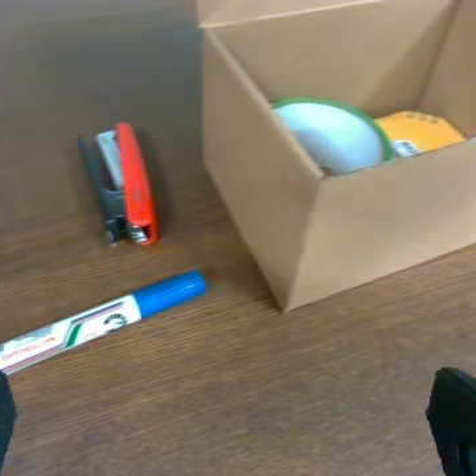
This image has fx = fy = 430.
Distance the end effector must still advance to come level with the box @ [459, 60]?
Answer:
26.1 cm
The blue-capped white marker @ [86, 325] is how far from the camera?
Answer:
21.7 cm
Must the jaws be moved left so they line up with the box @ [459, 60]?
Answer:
no
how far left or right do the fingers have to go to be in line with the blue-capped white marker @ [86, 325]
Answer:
left by 7.1 cm
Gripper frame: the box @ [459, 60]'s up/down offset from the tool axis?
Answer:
up by 5.3 cm
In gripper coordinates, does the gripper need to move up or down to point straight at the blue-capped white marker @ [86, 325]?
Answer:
down
